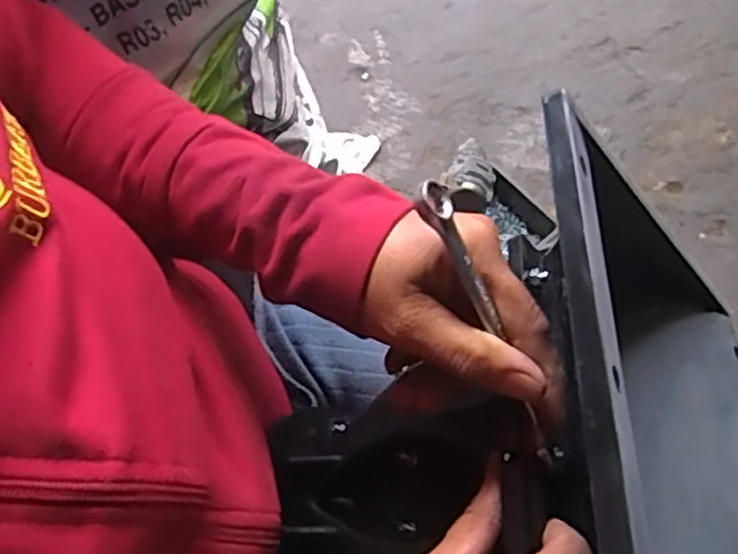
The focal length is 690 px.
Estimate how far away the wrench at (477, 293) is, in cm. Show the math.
Opposite edges: (431, 179), (543, 461)
Physical size parallel to the image plane: about 12.4 cm
Size in pixels = sqrt((543 - 431)^2 + (461 - 179)^2) = 303 px
Distance from the camera = focal length * physical size / size in pixels = 690 * 12.4 / 303 = 28.2 cm
